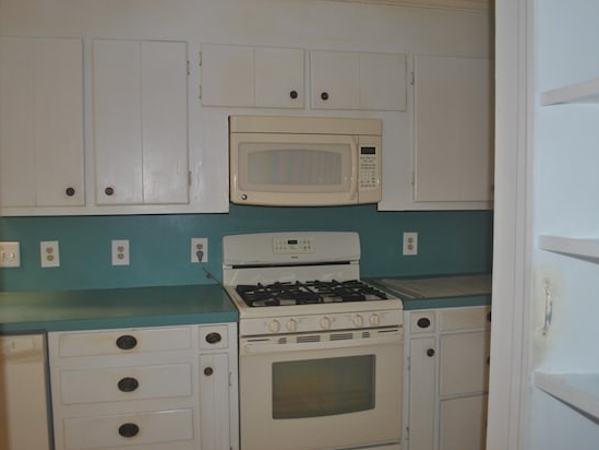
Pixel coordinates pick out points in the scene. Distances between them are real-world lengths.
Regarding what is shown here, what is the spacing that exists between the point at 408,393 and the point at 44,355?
160 centimetres

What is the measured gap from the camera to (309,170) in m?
2.26

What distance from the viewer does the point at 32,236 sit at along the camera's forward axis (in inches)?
91.8

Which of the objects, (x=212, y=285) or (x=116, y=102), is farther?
(x=212, y=285)

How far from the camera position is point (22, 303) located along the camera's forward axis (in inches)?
82.5

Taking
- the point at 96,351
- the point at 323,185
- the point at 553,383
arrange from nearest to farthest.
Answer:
1. the point at 553,383
2. the point at 96,351
3. the point at 323,185

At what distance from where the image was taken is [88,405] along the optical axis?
188 cm

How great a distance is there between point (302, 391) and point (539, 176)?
158cm

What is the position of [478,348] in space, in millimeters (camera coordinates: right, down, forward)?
(869, 603, 2332)

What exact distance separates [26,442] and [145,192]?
1121 mm

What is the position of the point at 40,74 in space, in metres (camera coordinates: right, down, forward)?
(-1.14, -0.66, 2.03)

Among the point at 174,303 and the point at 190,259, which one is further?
the point at 190,259

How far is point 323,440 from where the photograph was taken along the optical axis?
2.12 metres

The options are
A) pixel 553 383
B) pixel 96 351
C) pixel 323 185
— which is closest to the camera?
pixel 553 383

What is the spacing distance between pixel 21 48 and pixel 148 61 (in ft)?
1.77

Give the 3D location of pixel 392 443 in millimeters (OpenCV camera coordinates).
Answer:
(432, 1021, 2222)

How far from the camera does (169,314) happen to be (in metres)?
1.95

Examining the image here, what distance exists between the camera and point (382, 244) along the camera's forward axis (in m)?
2.77

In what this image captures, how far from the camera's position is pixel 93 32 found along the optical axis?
2.07 m

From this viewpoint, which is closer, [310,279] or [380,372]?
[380,372]

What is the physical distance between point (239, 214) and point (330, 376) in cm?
97

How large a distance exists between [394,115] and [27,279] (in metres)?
2.03

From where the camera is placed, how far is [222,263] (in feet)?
8.33
